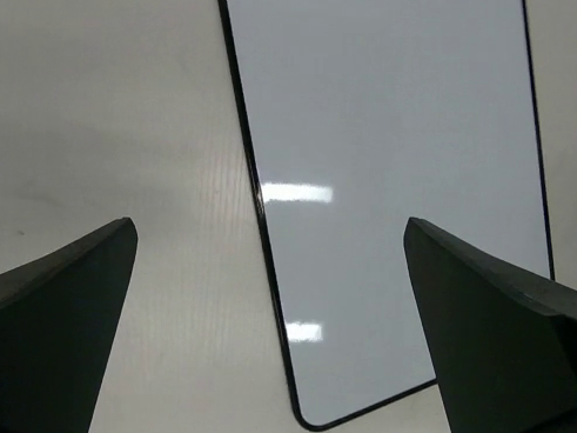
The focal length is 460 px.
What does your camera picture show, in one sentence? It shows a shiny white board with black edging on a pale surface, with my two dark gripper fingers at the lower sides of the view.
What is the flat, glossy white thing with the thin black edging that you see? It looks like a whiteboard.
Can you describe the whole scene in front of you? A white, glossy board with a thin black border lies at a slant on a pale, plain surface, running out of view at the top. Two bright patches of light reflect off its left side. The dark fingers of my gripper reach in from the lower left and lower right.
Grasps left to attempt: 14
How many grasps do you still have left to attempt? 14 grasps
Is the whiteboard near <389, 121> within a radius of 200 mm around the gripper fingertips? nope
